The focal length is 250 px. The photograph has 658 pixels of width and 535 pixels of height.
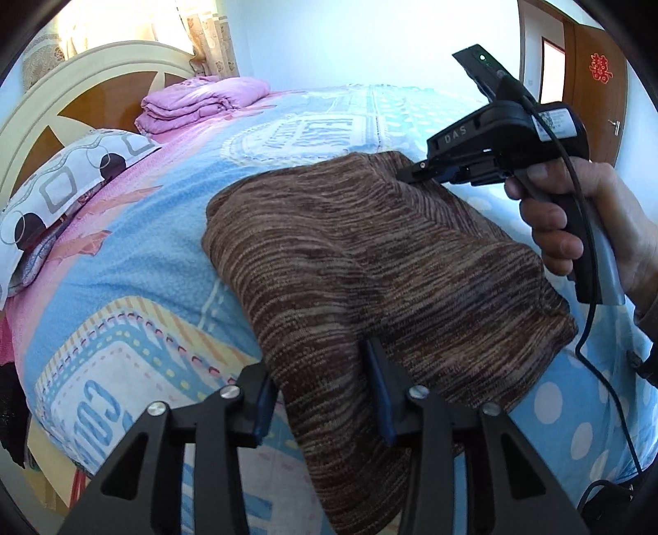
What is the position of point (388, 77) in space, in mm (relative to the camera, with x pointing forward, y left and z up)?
(1545, -567, 1714)

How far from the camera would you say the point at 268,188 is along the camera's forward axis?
0.184m

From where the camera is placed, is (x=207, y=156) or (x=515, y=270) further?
(x=207, y=156)

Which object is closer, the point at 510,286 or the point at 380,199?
the point at 510,286

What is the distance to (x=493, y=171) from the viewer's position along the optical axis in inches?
6.37

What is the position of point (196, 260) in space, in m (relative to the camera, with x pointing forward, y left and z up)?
(0.188, 0.103, 0.017)

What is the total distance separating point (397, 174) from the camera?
0.718 ft

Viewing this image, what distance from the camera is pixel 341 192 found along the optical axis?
19.0cm

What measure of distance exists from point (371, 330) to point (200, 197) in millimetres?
257

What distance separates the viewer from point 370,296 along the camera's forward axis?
0.127 metres

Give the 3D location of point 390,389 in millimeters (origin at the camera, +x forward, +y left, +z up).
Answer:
(77, -23, -37)

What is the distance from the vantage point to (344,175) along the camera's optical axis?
0.206 m

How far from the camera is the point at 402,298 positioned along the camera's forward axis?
12.7 cm

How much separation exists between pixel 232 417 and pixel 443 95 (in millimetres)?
1373

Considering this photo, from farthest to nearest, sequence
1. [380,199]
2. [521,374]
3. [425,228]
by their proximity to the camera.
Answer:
[380,199]
[425,228]
[521,374]

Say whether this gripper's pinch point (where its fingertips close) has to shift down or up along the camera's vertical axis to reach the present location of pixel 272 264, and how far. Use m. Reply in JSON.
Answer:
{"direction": "up", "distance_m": 0.043}

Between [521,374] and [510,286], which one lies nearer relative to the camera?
[521,374]

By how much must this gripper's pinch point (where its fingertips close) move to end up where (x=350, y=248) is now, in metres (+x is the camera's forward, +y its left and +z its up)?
(0.018, -0.017, 0.054)

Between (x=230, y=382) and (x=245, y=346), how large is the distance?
0.024 metres

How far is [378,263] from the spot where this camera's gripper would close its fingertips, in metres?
0.058

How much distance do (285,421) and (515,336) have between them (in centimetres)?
14.6

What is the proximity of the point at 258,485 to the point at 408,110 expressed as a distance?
0.757 meters

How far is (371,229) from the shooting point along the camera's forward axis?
0.163m

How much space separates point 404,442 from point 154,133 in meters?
1.173

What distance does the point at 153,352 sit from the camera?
13.7cm

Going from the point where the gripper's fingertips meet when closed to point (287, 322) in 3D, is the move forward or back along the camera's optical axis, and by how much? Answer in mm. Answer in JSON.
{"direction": "back", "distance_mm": 32}

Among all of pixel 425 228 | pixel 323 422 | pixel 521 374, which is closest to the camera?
pixel 323 422
